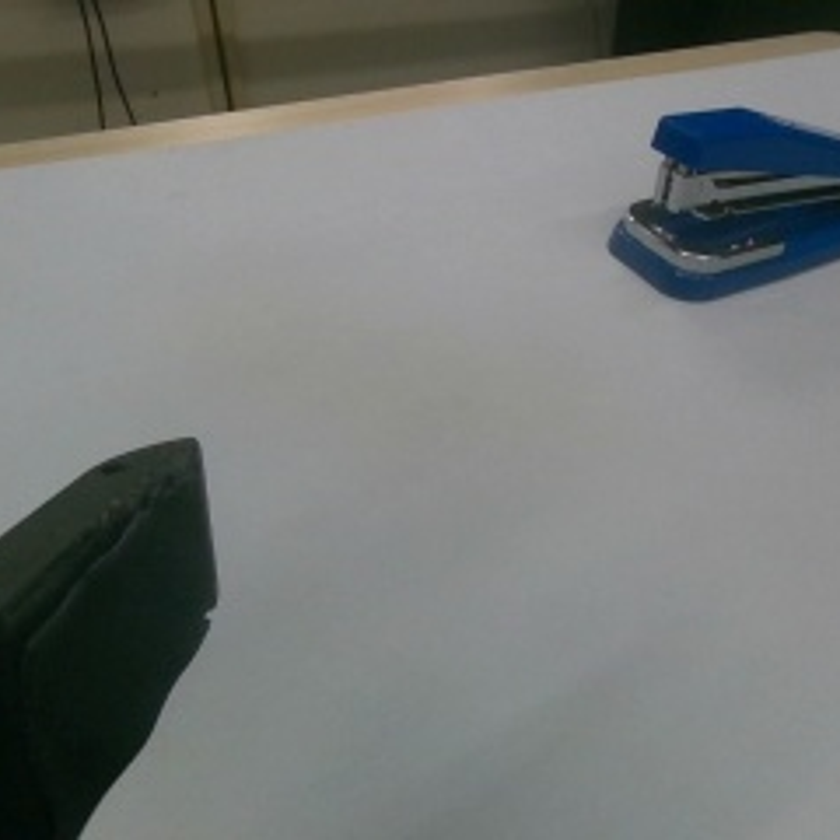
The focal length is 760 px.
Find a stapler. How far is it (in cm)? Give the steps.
Pixel: (771, 201)
Edge pixels: (721, 111), (772, 279)
Size in pixels = sqrt((772 - 721)^2 + (279 - 111)^2) = 176 px
Physical size ≈ 6.6 cm
Depth = focal length * physical size / size in pixels = 760 * 6.6 / 176 = 28.5 cm
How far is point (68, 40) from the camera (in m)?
1.21
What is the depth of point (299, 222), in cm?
32.7
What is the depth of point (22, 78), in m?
1.21
